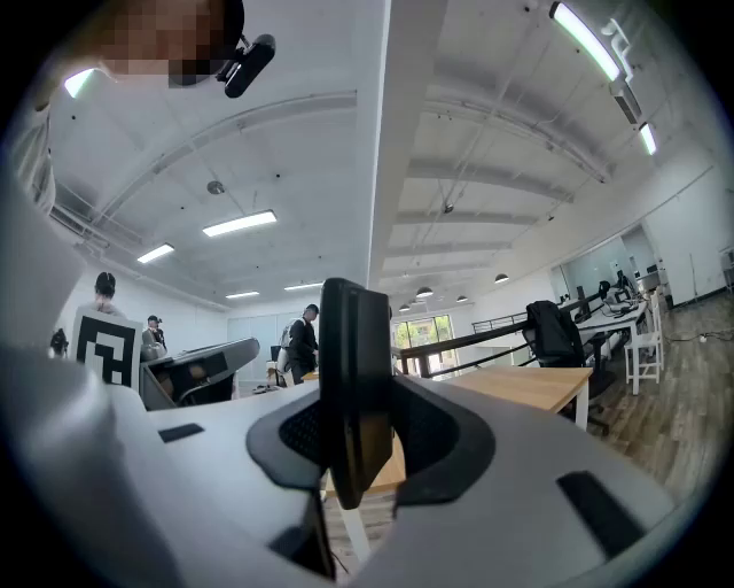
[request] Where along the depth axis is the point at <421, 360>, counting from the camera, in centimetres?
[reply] around 131.4 cm
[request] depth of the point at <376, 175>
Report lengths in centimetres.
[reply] around 101.1 cm
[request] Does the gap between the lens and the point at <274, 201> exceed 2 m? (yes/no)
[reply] yes
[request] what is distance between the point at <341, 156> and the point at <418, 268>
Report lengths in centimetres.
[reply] around 504.1 cm
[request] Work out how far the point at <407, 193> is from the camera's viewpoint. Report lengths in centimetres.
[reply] around 318.5 cm
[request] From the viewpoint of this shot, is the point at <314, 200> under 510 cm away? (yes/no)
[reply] yes
